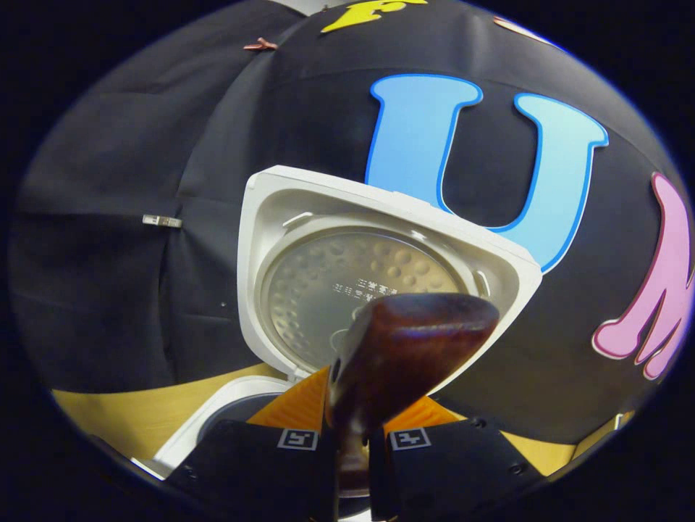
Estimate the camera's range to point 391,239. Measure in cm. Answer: 13.7 cm
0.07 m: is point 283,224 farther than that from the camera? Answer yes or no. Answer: yes
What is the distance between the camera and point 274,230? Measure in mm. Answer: 143 mm
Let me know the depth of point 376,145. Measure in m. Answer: 0.243 m
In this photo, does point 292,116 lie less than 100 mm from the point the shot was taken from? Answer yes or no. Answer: no
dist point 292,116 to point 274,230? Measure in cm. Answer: 23.3 cm
